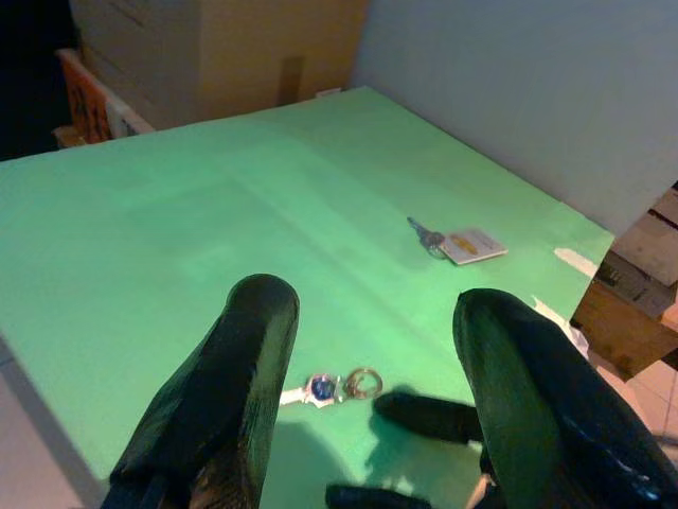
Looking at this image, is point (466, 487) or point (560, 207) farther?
point (560, 207)

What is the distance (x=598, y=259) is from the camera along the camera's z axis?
0.54m

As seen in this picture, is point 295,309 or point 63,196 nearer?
point 295,309

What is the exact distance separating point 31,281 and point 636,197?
682 millimetres

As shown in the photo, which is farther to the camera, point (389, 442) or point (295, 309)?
point (389, 442)

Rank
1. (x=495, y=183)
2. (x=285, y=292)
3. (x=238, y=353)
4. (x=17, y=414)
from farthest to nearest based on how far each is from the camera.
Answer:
(x=495, y=183), (x=17, y=414), (x=285, y=292), (x=238, y=353)

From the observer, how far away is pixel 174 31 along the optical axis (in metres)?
0.53

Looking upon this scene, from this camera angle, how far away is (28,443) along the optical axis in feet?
0.76

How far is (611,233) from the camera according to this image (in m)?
0.61

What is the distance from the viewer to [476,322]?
94mm

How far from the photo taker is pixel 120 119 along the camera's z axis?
67.4cm

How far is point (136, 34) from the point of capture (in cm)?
58.3

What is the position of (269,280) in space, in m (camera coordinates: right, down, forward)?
(-0.018, 0.005, 0.097)

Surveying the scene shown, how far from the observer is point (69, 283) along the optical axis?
298mm

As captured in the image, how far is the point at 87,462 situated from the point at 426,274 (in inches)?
11.89

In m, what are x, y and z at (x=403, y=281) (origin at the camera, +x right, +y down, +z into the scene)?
(0.050, 0.021, 0.398)

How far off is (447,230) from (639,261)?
873 millimetres

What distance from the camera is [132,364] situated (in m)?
0.27

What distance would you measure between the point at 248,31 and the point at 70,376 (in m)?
0.47

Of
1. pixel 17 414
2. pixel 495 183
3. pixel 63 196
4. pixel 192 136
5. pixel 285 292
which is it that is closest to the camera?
pixel 285 292

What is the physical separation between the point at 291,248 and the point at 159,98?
0.39 meters

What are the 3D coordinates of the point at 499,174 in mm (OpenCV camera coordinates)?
(225, -127, 642)

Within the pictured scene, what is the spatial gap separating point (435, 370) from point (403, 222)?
189mm
